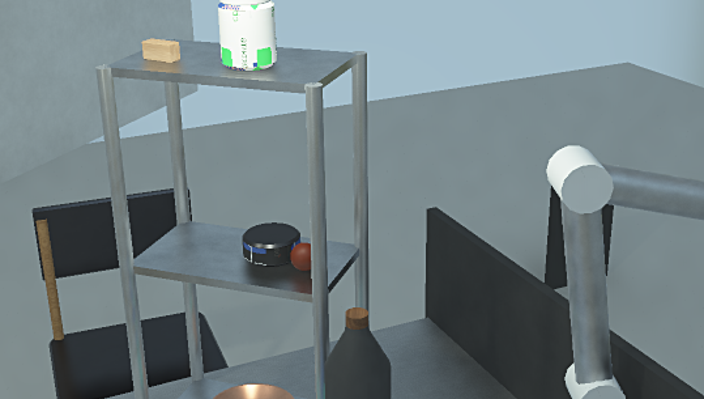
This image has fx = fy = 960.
How far from the camera would you say point (355, 376) is?
A. 2.2 feet
B. 0.7 feet
C. 4.0 feet
D. 1.2 feet
Answer: C
Find the depth of the can seen at (269, 243).
A. 4.5 feet
B. 1.7 feet
C. 2.7 feet
Answer: A
Which object lies further away from the lens, point (358, 131) or point (583, 152)?
A. point (583, 152)
B. point (358, 131)
Answer: B
What's the depth of the block seen at (161, 50) in this frame?
A. 4.2 feet
B. 7.5 feet
Answer: A
Which is closer: point (609, 357), point (197, 340)?
A. point (609, 357)
B. point (197, 340)
Answer: A
Quick check: how far is the block seen at (161, 50) from the can seen at (269, 243)?
A. 1.5 feet
B. 1.0 feet
Answer: B
What distance is point (196, 236) from the camera at?
A. 3.2 feet
B. 7.5 feet
C. 4.9 feet
D. 2.1 feet
Answer: C
